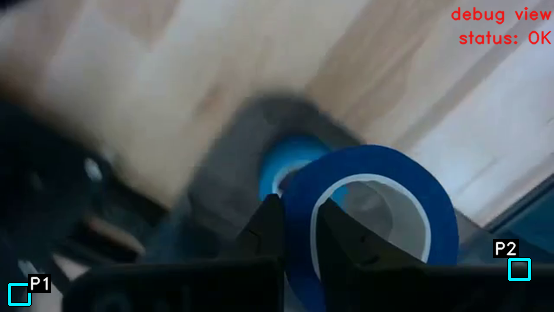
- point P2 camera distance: 36 millimetres.
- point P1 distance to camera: 219 millimetres.
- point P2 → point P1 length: 311 millimetres.
